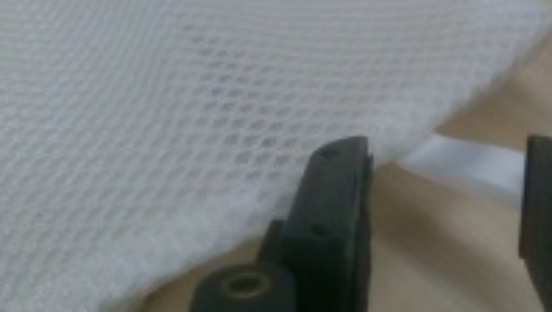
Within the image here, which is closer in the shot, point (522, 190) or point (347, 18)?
point (522, 190)

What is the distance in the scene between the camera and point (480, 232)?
5.47 inches

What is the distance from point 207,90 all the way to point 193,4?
0.040 meters

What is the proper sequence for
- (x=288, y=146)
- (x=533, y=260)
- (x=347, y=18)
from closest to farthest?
(x=533, y=260) → (x=288, y=146) → (x=347, y=18)

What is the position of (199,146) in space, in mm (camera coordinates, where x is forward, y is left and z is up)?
(127, 15, 2)

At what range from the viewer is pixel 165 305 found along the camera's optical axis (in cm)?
13.4

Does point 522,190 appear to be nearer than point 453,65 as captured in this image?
Yes

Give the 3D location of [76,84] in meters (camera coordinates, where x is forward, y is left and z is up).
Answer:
(0.156, 0.047, 0.017)

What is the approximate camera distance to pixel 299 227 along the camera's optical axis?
0.077 m

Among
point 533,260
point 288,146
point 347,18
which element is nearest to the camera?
point 533,260

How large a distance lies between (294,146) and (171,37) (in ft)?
0.178

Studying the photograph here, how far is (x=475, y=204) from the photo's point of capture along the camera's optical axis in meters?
0.142

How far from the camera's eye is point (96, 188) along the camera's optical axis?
12.6 centimetres

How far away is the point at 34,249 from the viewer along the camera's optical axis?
11.8 cm

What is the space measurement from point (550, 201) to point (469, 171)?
1.19 inches

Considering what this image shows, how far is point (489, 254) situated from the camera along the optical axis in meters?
0.137

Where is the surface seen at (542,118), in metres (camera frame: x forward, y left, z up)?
(0.145, -0.068, 0.010)

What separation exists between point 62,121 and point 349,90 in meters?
0.065

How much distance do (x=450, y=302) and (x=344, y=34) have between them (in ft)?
0.223

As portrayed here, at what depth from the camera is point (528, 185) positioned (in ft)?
0.297

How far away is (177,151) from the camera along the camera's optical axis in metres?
0.127

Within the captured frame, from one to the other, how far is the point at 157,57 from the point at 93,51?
2.1cm

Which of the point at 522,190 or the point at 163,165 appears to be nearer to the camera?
the point at 522,190
